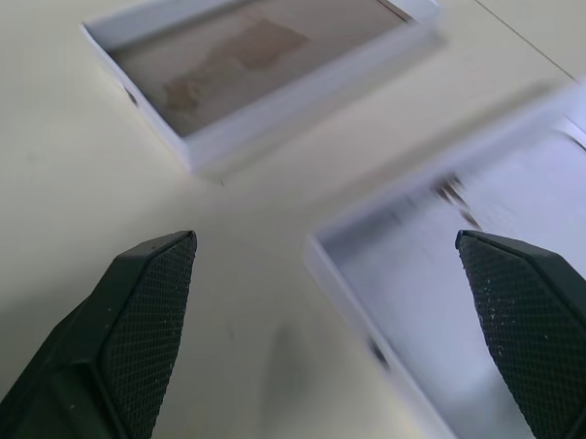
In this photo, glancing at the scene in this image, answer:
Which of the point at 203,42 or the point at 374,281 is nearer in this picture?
the point at 374,281

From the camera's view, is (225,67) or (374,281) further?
(225,67)

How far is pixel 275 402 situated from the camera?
0.139 meters

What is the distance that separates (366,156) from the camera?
0.662ft

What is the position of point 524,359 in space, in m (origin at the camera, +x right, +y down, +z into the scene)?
(0.045, 0.027, 0.074)

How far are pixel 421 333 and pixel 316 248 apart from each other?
0.177ft

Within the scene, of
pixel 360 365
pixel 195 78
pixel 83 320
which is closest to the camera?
pixel 83 320

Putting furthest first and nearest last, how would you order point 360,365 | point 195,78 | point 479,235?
point 195,78 → point 360,365 → point 479,235

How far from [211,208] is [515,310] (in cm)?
13.3

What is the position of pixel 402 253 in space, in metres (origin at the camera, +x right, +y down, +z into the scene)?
(0.049, 0.015, 0.172)

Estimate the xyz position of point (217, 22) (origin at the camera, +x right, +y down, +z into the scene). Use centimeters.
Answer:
(-4.7, -12.3, 23.7)

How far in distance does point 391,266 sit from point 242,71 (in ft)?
0.456

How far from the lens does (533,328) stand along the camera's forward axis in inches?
2.82

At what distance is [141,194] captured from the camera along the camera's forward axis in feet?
0.582

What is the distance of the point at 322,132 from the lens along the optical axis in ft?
0.679

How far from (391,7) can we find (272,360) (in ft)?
0.813

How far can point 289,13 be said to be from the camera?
0.250m

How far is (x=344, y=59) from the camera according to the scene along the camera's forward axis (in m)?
0.225

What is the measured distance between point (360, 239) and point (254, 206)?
5.1 centimetres

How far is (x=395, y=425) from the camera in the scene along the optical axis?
138mm

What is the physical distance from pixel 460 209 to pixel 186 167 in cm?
13.6

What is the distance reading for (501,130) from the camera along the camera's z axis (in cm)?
21.3
